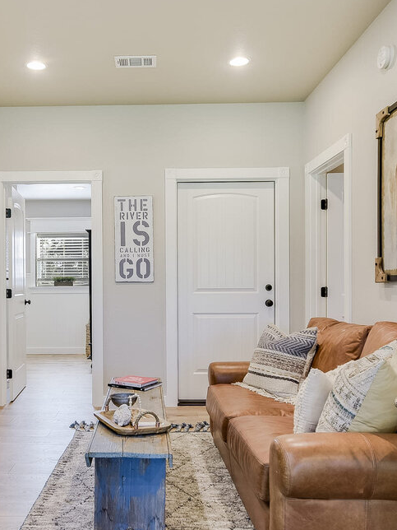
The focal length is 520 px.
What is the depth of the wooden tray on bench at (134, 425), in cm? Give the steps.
Endpoints: (102, 424), (168, 422)
Actual size ≈ 26.9 cm
Size in the image = √((168 − 102)² + (424 − 422)²) = 66 px
Distance from the camera = focal length × actual size / size in the image = 520 × 26.9 / 66 = 211.9 cm
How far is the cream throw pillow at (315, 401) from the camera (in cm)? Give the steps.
Endpoints: (322, 371), (296, 434)
Actual size ≈ 27.1 cm
Size in the image = √((322 − 296)² + (434 − 371)²) = 68 px
Distance from the camera = focal length × actual size / size in the image = 520 × 27.1 / 68 = 207.2 cm
